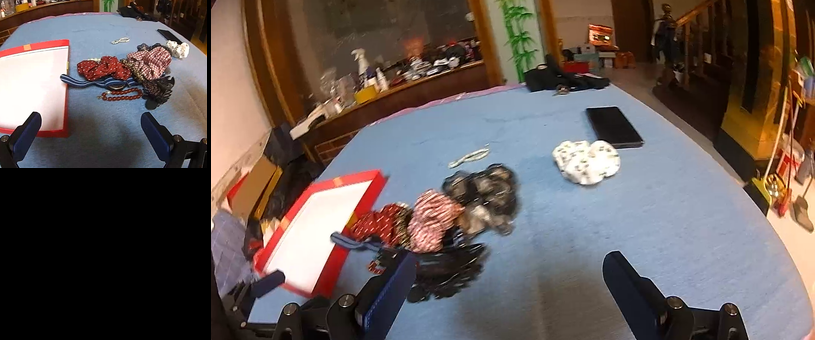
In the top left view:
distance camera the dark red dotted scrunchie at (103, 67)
0.201 m

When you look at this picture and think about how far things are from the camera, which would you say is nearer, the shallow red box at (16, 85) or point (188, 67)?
the shallow red box at (16, 85)

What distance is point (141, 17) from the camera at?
0.608 m

